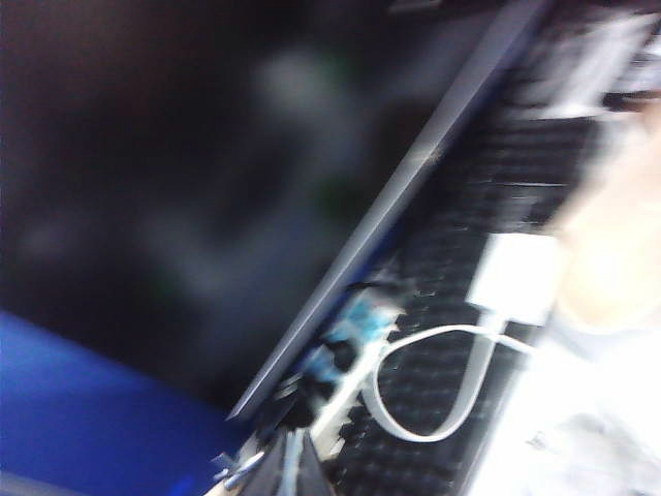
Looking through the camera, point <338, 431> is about 18.6 in away.
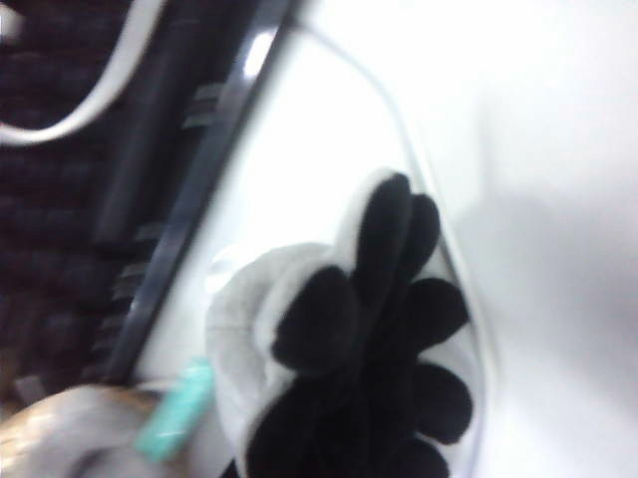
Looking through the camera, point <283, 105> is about 6.5 in away.
